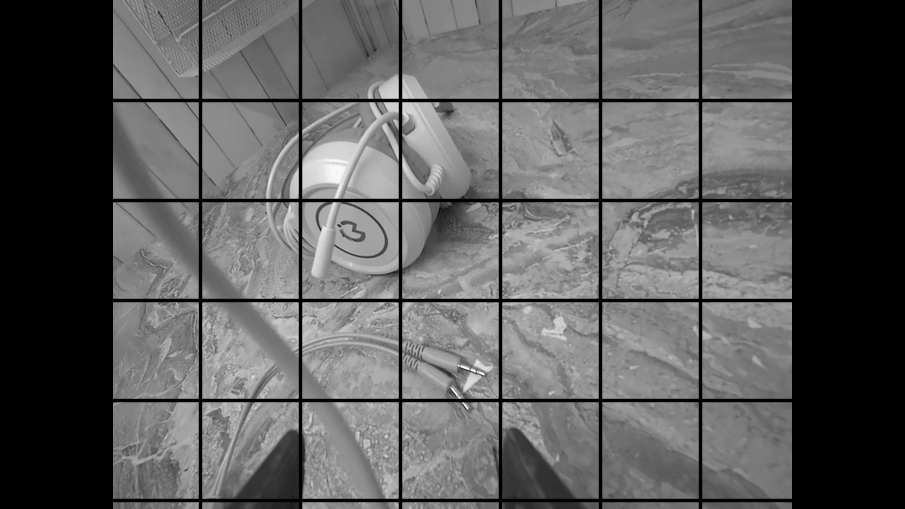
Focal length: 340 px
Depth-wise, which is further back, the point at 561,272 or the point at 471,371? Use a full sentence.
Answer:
When the point at 561,272 and the point at 471,371 are compared by camera distance, the farther is the point at 561,272.
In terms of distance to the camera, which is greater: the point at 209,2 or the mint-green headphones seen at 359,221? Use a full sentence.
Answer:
As for the point at 209,2 and the mint-green headphones seen at 359,221, the farther away is the point at 209,2.
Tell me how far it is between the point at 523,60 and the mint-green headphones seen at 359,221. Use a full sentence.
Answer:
Measured point to point, the point at 523,60 and the mint-green headphones seen at 359,221 are 327 millimetres apart.
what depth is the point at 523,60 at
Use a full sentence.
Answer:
Relative to the camera, the point at 523,60 sits at a depth of 429 millimetres.
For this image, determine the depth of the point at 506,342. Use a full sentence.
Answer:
From where the picture was taken, the point at 506,342 is about 198 millimetres away.
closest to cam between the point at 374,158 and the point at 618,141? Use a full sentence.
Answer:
Of the two, the point at 374,158 and the point at 618,141, the one nearest the camera is the point at 374,158.
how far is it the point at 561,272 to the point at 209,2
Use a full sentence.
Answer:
The direct distance between the point at 561,272 and the point at 209,2 works out to 649 millimetres.
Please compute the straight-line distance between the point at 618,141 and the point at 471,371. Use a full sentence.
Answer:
Measured in 3D, the distance from the point at 618,141 to the point at 471,371 is 201 millimetres.
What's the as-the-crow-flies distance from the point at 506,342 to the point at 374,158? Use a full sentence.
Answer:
The distance from the point at 506,342 to the point at 374,158 is 123 millimetres.
